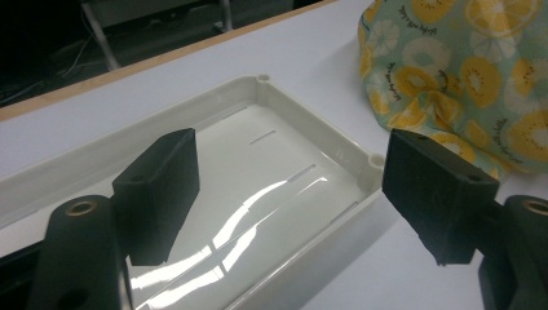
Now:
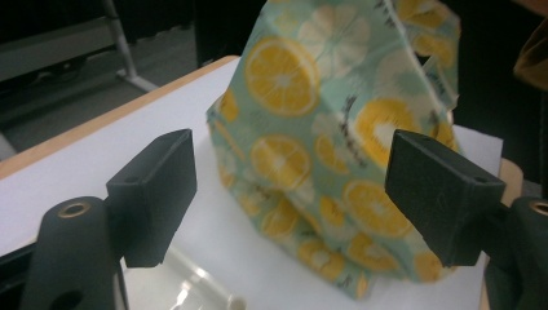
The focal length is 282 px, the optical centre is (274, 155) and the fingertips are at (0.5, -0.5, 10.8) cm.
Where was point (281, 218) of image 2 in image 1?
[409, 116]
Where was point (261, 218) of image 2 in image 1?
[389, 117]
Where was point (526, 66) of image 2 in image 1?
out of view
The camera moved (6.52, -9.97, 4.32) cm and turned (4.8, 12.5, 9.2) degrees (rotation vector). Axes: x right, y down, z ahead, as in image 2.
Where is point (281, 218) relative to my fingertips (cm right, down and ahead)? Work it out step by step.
Same point in image 1: (409, 116)
Lens distortion: small
Without the rotation = (409, 116) rotated by (-4.8, -12.5, -9.2) degrees = (333, 127)
Shift in y = 127 - 218 = -91 px
Pixels from centre = 127 - 155 = -28 px
Depth = (focal length · move down - pixels from centre · move ahead) / shift = (282 · (-9.97) - (-28) · 4.32) / (-91) = (-2811.54 - (-120.96)) / (-91) = -2690.58 / (-91) = 29.6 cm
Right of the camera = (x - centre x) · depth / focal length = (281 - 274) · 29.6 / 282 = 0.7 cm
Down from the camera = (y - centre y) · depth / focal length = (218 - 155) · 29.6 / 282 = 6.6 cm
From the fingertips = (right, down, depth) - fingertips = (0.7, 6.6, 29.6) - (0.5, -0.5, 10.8) = (0.2, 7.1, 18.8) cm
Between the fingers? no
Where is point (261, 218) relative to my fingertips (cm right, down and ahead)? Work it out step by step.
Same point in image 1: (389, 117)
Lens distortion: small
Without the rotation = (389, 117) rotated by (-4.8, -12.5, -9.2) degrees = (317, 130)
Shift in y = 130 - 218 = -88 px
Pixels from centre = 130 - 155 = -25 px
Depth = (focal length · move down - pixels from centre · move ahead) / shift = (282 · (-9.97) - (-25) · 4.32) / (-88) = (-2811.54 - (-108)) / (-88) = -2703.54 / (-88) = 30.7 cm
Right of the camera = (x - centre x) · depth / focal length = (261 - 274) · 30.7 / 282 = -1.4 cm
Down from the camera = (y - centre y) · depth / focal length = (218 - 155) · 30.7 / 282 = 6.9 cm
From the fingertips = (right, down, depth) - fingertips = (-1.4, 6.9, 30.7) - (0.5, -0.5, 10.8) = (-1.9, 7.4, 19.9) cm
Between the fingers? no
